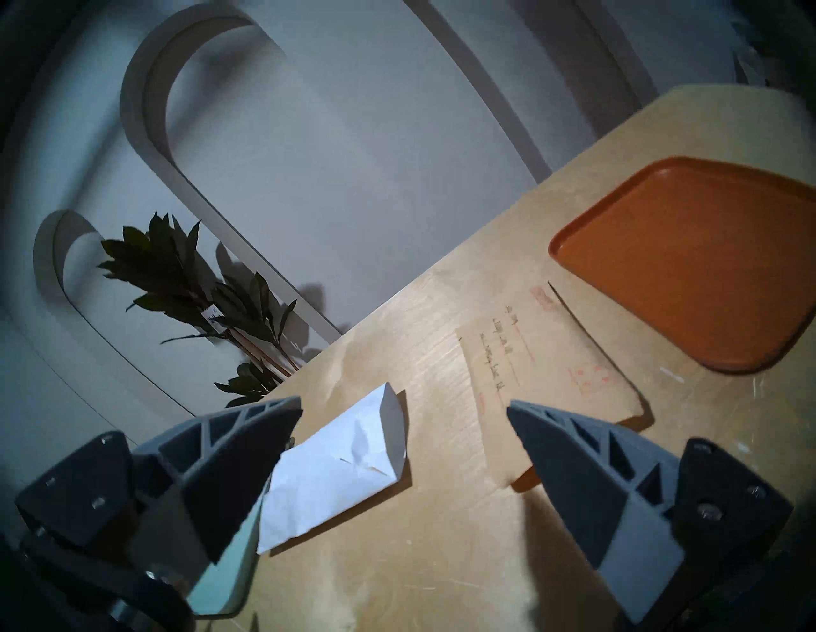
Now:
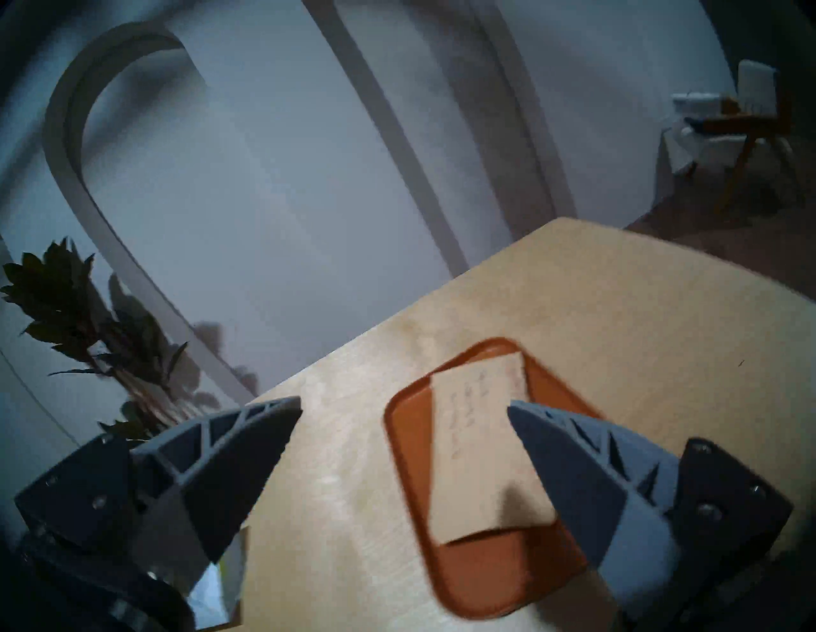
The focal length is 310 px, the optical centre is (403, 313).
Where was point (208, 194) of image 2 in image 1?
[299, 159]
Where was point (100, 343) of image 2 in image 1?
[213, 307]
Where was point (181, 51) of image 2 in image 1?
[253, 27]
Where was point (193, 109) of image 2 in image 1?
[273, 79]
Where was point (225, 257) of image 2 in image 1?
[321, 219]
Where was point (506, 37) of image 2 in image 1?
out of view
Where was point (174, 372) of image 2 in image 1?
[284, 330]
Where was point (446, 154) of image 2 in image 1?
[530, 85]
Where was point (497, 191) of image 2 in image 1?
[588, 118]
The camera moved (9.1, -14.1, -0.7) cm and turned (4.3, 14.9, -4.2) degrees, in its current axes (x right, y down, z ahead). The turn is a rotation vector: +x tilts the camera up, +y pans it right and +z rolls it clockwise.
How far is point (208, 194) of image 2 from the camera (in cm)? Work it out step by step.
Match in image 1: (299, 159)
Lens distortion: too large to triangulate
Depth by eye ~ 134.1 cm
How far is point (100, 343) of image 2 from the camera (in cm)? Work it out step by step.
Match in image 1: (213, 307)
Lens distortion: too large to triangulate
Depth by eye ~ 109.9 cm
